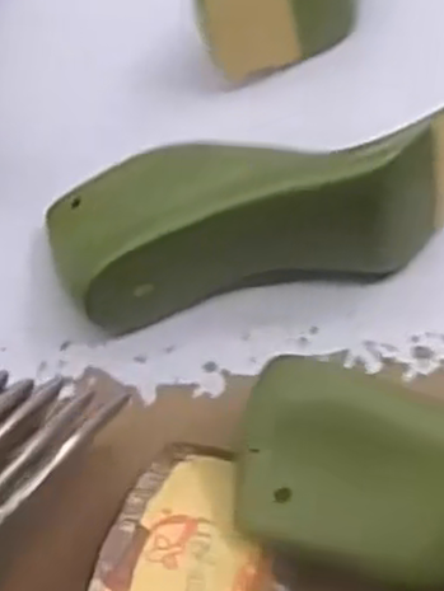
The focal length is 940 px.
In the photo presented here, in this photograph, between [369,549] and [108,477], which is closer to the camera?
[369,549]

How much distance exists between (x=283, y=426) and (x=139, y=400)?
0.301 ft

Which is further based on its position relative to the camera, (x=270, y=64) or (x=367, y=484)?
(x=270, y=64)

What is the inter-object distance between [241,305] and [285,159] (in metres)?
0.078

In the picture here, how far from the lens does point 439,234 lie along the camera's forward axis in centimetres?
50.8

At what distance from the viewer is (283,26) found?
541 millimetres

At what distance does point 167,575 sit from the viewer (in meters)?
0.360

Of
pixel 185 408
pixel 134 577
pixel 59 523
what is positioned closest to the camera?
pixel 134 577

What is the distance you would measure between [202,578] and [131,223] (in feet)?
0.551

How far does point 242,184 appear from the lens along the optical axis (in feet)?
1.459

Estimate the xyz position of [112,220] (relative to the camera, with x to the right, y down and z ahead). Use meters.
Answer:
(-0.051, -0.035, 0.447)

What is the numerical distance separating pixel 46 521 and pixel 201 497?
2.66 inches

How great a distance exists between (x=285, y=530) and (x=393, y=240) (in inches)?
6.65

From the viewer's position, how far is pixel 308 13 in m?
0.555

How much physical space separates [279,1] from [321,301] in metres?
0.172

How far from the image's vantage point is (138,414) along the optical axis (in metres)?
0.442

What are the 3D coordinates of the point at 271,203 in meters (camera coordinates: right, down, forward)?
(0.023, -0.042, 0.438)

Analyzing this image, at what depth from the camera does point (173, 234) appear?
434 mm

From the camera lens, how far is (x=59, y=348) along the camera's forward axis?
460 mm

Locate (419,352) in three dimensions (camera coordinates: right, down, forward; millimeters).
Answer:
(99, 29, 469)

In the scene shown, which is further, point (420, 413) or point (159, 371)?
point (159, 371)

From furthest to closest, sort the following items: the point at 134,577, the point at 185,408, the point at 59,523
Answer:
the point at 185,408, the point at 59,523, the point at 134,577

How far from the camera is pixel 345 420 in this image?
374 millimetres
